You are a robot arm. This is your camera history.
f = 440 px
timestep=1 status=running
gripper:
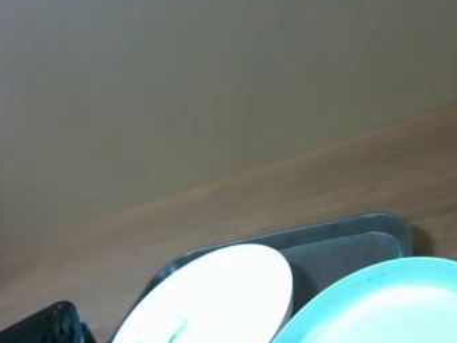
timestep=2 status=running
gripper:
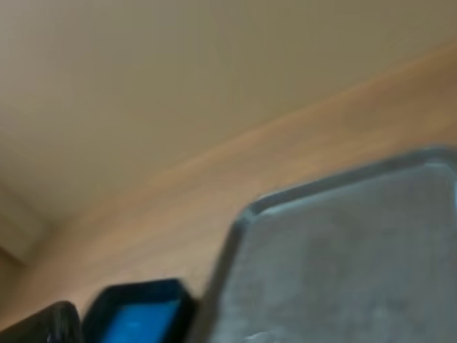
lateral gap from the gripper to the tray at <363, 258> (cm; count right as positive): +7
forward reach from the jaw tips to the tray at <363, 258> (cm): 26
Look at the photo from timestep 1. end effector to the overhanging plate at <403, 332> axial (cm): 15
